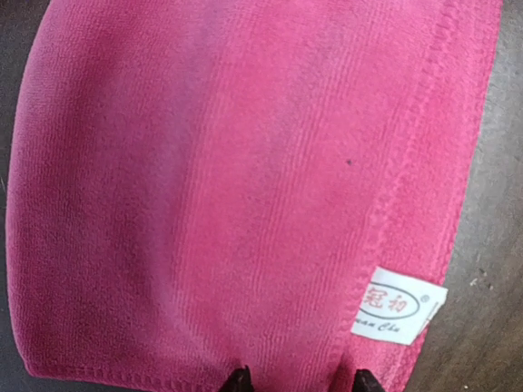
The magenta towel at pixel <224, 158> doesn't move. Which way, right or left, does the small white tag at pixel <400, 303> need to travel in the image to reach it?
A) left
B) right
-> A) left
In this photo, which way must the magenta towel at pixel <224, 158> travel vertically to reach the small white tag at pixel <400, 303>: up or down?
A) up
B) down
-> B) down
